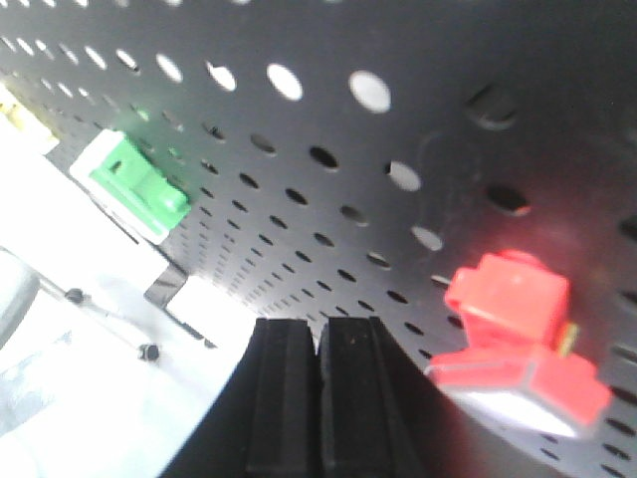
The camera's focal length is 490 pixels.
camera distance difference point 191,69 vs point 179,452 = 6.5 centimeters
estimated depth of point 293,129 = 12.3 centimeters
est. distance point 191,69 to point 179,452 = 9.9 centimeters
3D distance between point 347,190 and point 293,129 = 2.1 centimeters
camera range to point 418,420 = 7.5 centimeters
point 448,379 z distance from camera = 11.1 centimeters
